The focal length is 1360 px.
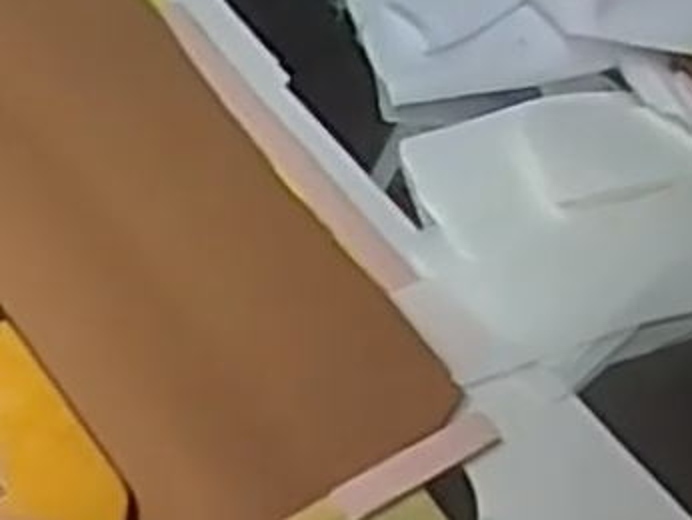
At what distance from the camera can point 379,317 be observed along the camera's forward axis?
1.202 feet

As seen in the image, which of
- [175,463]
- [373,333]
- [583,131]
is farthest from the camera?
[583,131]

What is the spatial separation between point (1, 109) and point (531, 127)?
158 millimetres

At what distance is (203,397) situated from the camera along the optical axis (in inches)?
13.30

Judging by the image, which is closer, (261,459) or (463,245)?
(261,459)

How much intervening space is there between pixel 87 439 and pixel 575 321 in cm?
13.7

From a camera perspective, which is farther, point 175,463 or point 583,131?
point 583,131

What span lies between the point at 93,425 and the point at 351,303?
79 mm

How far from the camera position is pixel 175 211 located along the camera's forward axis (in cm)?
37.7

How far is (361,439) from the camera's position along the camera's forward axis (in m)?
0.339

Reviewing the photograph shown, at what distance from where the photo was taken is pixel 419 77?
0.431 m

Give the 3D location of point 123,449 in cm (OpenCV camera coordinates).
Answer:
(-5.5, 4.6, 32.9)

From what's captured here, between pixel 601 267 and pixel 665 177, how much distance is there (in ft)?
0.109

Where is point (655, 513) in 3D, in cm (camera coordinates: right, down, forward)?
(7.7, 6.3, 33.7)

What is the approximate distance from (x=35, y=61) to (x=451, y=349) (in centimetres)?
15.9

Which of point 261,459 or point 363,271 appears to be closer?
point 261,459

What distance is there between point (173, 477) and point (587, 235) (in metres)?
0.139

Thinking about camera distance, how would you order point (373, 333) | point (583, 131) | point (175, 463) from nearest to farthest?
point (175, 463) → point (373, 333) → point (583, 131)

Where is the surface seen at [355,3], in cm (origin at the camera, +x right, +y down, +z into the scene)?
(0.3, -8.5, 45.6)

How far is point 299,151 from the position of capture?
0.412 metres

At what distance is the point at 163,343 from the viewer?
347 mm

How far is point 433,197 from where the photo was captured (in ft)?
1.316

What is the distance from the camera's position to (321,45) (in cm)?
44.7
